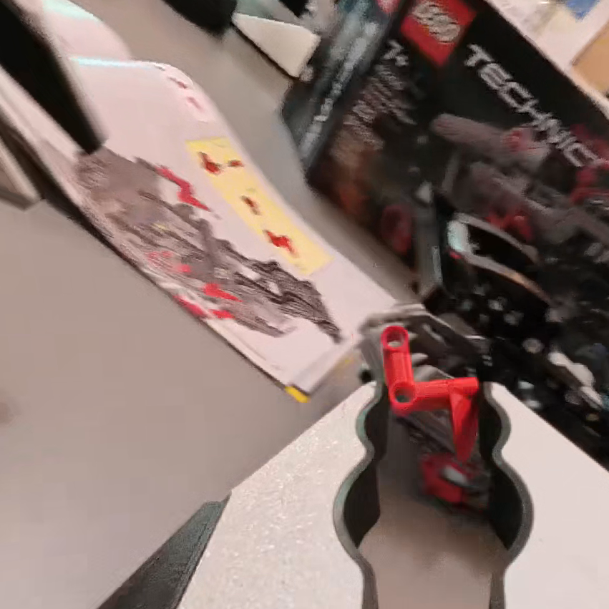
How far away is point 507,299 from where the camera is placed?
0.601 feet

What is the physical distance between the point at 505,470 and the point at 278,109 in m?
0.417

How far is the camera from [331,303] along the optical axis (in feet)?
1.012

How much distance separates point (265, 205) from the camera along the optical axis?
0.346 m

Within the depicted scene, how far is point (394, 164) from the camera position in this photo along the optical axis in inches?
14.81

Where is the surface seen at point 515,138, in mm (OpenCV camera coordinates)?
(123, -93, 340)

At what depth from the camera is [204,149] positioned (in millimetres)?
336

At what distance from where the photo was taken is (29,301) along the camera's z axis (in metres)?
0.214

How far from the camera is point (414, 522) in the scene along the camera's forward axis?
0.700 ft

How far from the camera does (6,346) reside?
0.196m

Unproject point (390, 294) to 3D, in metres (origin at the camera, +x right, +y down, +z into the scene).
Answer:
(0.054, -0.005, 0.352)

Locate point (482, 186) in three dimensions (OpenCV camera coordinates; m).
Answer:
(0.110, -0.069, 0.356)

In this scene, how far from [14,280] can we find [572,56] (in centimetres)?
39.6

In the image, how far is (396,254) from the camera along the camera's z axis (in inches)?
15.49
